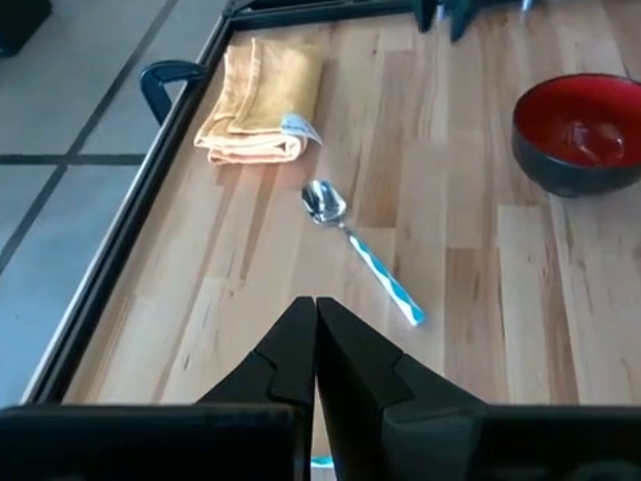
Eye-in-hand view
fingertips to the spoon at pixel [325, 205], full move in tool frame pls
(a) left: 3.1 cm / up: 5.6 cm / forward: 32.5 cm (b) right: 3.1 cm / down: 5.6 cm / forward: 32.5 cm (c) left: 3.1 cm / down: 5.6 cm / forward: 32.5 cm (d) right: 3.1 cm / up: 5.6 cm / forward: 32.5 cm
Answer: b
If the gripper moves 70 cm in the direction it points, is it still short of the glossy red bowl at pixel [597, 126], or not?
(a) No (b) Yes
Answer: a
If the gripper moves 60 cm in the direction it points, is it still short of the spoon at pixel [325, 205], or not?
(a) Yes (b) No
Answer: b
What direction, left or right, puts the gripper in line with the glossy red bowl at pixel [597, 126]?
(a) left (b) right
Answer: b
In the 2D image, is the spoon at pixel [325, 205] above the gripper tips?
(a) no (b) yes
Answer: b
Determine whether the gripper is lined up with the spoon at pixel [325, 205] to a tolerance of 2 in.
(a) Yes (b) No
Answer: b
